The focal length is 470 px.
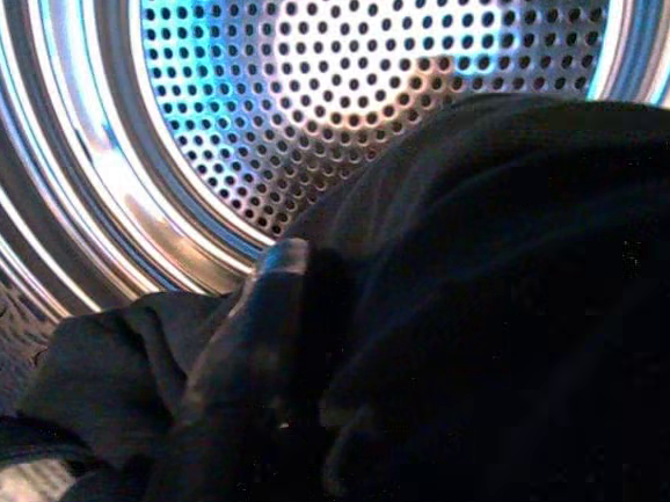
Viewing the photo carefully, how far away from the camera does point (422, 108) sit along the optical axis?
0.349 m

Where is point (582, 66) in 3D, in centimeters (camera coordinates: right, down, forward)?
(16.2, -12.1, 31.1)

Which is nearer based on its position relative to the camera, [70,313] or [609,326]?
[609,326]

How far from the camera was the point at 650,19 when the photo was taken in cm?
28.9

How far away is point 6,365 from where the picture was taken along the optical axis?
33.2cm

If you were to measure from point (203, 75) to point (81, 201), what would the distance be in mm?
142

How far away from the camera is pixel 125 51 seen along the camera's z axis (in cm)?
37.1

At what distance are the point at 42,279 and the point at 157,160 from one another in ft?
0.429

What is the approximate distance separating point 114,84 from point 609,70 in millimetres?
364

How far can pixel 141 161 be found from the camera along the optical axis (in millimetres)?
394

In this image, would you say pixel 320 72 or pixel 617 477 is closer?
pixel 617 477

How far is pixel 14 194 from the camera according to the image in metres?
0.354

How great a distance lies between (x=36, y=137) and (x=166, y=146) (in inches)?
3.79

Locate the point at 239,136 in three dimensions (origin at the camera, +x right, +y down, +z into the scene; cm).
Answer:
(-7.9, -9.5, 38.7)

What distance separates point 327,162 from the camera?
37.9cm

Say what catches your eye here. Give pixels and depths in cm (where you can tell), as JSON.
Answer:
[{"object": "perforated steel drum", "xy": [337, 85], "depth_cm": 35.8}, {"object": "black garment", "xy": [500, 307]}]

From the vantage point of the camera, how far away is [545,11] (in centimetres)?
30.2
